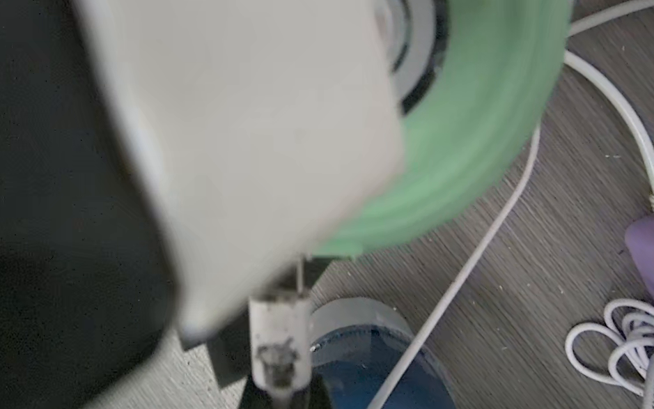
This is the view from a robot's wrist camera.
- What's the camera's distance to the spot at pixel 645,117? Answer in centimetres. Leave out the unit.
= 30.0
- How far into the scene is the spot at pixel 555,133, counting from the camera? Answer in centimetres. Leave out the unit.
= 30.0
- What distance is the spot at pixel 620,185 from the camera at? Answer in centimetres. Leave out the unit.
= 30.6
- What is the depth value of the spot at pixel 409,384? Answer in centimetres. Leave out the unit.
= 22.3
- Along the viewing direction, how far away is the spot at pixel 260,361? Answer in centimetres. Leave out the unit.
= 8.5
